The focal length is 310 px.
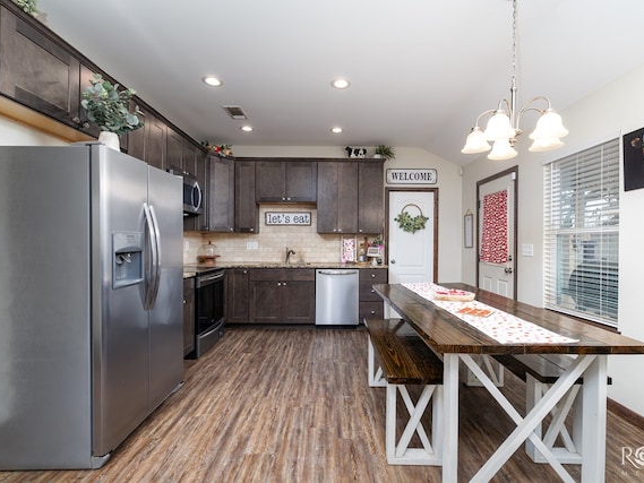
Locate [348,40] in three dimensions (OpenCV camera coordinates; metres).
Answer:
(0.19, -1.45, 2.22)

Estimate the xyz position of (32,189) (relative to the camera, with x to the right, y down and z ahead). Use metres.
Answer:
(-1.48, -0.27, 1.64)

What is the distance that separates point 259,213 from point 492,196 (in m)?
3.26

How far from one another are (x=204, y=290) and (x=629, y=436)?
3630 millimetres

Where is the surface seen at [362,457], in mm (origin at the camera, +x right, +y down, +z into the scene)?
(233, 1217, 1735)

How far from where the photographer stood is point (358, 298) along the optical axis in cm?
424

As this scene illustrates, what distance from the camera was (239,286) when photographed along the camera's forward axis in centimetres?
426

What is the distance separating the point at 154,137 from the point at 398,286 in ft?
8.72

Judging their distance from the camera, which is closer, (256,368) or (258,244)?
(256,368)

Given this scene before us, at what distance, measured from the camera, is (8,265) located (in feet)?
5.38

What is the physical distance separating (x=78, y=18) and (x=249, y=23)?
1.10 metres

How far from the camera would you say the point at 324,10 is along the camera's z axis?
1942mm

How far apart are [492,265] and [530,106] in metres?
1.85

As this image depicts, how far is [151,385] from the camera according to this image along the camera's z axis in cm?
209

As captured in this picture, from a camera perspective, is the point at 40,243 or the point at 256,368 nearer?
the point at 40,243

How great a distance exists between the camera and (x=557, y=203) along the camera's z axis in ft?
9.00

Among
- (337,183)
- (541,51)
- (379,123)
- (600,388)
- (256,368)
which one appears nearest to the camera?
(600,388)

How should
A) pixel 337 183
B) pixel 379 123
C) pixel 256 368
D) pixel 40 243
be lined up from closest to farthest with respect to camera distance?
pixel 40 243
pixel 256 368
pixel 379 123
pixel 337 183

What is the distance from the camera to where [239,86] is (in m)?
2.95

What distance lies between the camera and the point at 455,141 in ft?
13.2

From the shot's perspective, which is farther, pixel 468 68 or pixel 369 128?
pixel 369 128

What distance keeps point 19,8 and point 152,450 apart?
2.51 meters

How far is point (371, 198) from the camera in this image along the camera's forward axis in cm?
448
